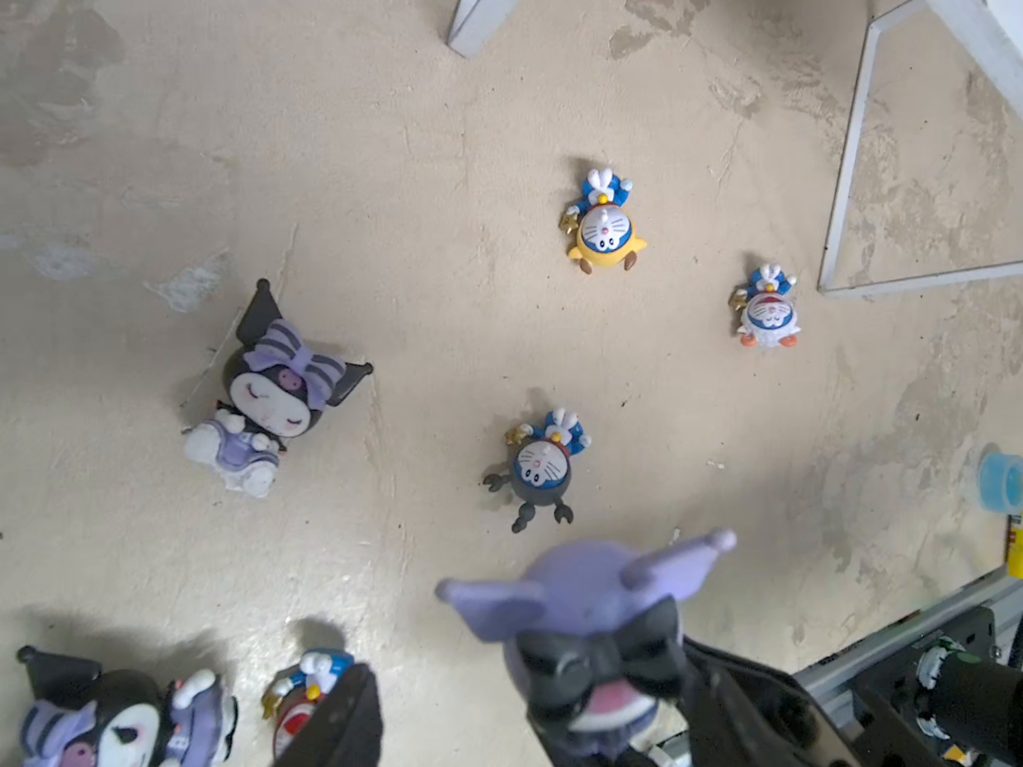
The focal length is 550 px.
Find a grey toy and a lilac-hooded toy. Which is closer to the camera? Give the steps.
Grey toy: at (538, 474), depth ≈ 25.1 cm
Lilac-hooded toy: at (582, 622), depth ≈ 10.0 cm
Depths: 10.0 < 25.1
Closer to the camera: lilac-hooded toy
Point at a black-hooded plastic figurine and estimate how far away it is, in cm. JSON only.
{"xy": [285, 382], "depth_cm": 19.4}
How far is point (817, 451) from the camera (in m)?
0.389
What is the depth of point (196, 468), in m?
0.209
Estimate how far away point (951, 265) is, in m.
0.478
